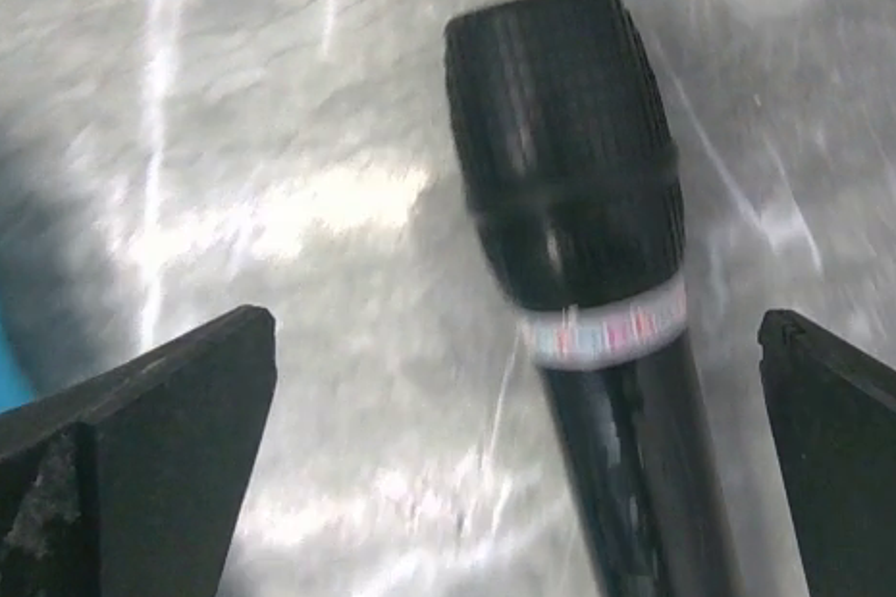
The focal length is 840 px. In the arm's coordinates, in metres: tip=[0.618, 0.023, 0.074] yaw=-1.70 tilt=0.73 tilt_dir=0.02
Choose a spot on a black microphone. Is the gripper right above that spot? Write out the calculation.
Black microphone: at (567, 153)
Where the gripper would land: (527, 299)
Gap right in the picture ≈ 0.009 m
Gap up in the picture ≈ 0.029 m
Picture right, in the arm's axes = (cos(yaw), sin(yaw)) = (cos(-1.70), sin(-1.70)) = (-0.129, -0.992)
Picture up, in the arm's axes = (-sin(yaw), cos(yaw)) = (0.992, -0.129)
Move = gap right × picture right + gap up × picture up = 0.009 × (-0.129, -0.992) + 0.029 × (0.992, -0.129) = (0.028, -0.013) m
Goal = tip + move = (0.618, 0.023) + (0.028, -0.013) = (0.646, 0.010) m
Distance to move = √(0.028² + (-0.013)²) = 0.031 m
Lined up (within 0.02 m)? 0.031 ≥ 0.02, so no
